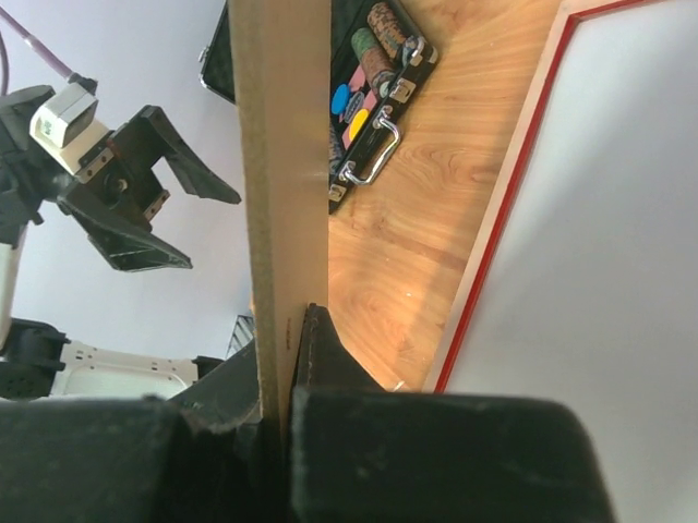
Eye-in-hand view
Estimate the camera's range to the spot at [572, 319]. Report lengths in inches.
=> 14.5 in from the camera.
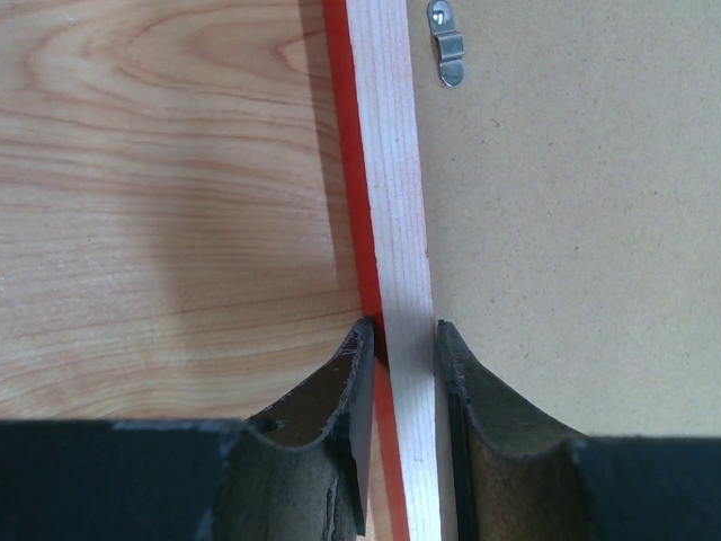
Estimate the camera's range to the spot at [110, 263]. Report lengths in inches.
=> 5.1 in from the camera.
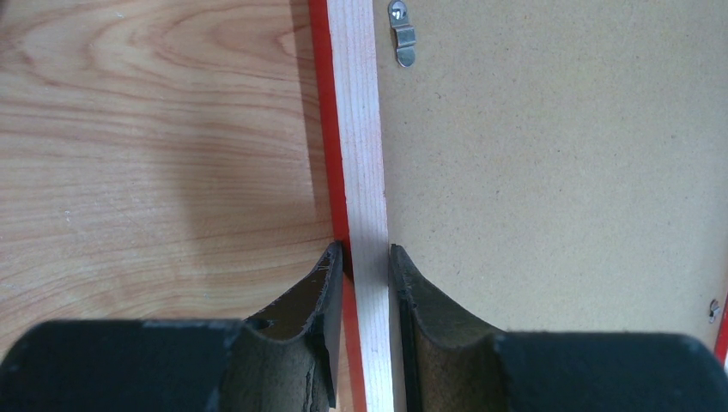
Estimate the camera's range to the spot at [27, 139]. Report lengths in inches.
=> 4.2 in from the camera.
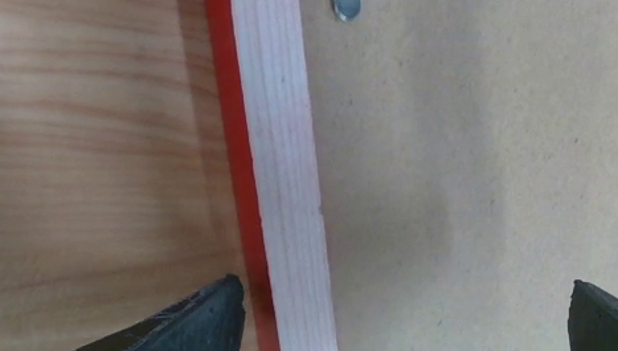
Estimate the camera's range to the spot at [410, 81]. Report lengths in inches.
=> 6.4 in from the camera.
